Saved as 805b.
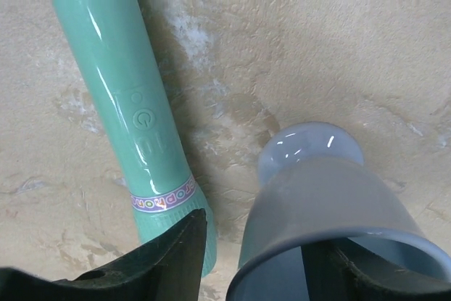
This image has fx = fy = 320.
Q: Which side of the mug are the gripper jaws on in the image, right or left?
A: Left.
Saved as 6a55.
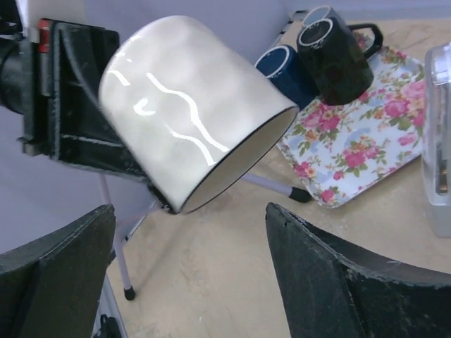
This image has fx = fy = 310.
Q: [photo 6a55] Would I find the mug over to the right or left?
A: Right.
